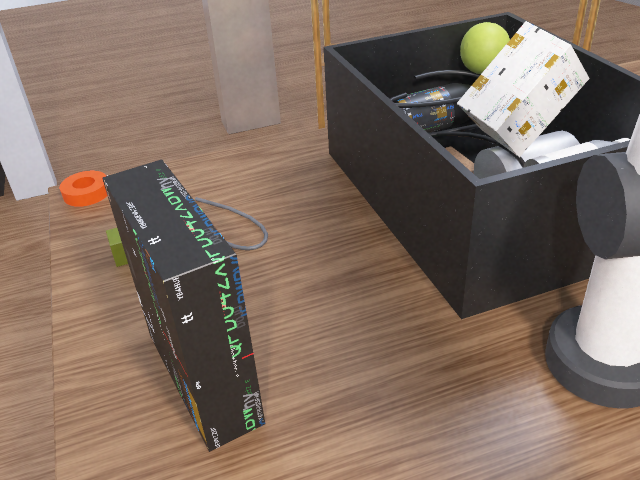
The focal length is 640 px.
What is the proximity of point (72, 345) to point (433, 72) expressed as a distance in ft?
2.017

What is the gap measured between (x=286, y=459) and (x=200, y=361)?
0.129 m

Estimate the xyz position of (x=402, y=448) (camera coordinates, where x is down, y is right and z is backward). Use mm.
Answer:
(185, 73, -568)

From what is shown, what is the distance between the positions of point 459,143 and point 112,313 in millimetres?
574

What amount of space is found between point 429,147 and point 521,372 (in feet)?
0.798

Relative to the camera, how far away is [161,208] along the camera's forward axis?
527 millimetres

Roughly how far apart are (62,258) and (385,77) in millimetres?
517

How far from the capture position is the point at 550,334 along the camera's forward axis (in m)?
0.624

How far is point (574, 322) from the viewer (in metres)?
0.630

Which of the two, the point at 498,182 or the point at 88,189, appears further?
the point at 88,189

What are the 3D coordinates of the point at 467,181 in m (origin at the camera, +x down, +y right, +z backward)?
(-0.055, 0.139, -0.601)

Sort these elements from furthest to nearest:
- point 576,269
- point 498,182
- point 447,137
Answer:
1. point 447,137
2. point 576,269
3. point 498,182

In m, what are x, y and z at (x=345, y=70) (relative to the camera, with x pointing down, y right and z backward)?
(-0.221, 0.033, -0.833)

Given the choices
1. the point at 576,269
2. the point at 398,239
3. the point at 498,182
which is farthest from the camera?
the point at 398,239

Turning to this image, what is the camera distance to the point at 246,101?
277.8 centimetres

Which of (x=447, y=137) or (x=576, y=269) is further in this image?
(x=447, y=137)

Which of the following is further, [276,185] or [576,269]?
[276,185]

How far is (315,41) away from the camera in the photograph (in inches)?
72.52

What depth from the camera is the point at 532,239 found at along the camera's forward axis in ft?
2.161

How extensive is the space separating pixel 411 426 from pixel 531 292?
22.5cm

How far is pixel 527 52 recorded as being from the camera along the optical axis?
2.365 feet

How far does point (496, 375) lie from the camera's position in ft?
2.058

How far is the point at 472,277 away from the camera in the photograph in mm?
659
